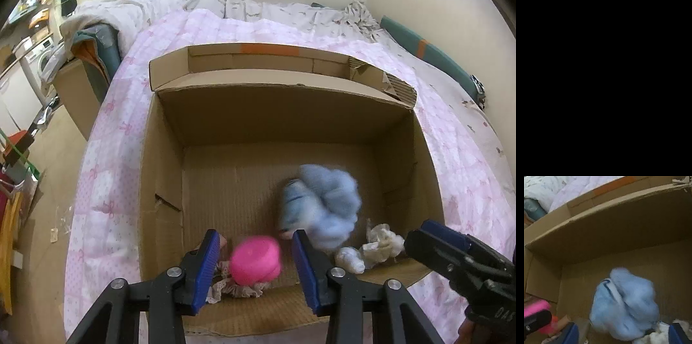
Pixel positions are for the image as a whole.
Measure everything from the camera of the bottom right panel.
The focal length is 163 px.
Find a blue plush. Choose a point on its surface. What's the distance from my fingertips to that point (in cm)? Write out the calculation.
Where the fingertips would meet: at (625, 328), depth ≈ 12.9 cm
Blue plush: at (626, 304), depth ≈ 18.7 cm
Ahead = object depth - fingertip depth = 18.7 - 12.9 = 5.8 cm
Right of the fingertips ≈ 0.1 cm
Down from the fingertips ≈ -1.3 cm
Straight-line distance = sqrt(ahead^2 + right^2 + down^2) = sqrt(5.8^2 + 0.1^2 + (-1.3)^2) = 5.9 cm
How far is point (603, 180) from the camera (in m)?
0.592
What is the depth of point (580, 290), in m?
0.292
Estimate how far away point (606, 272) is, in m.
0.278
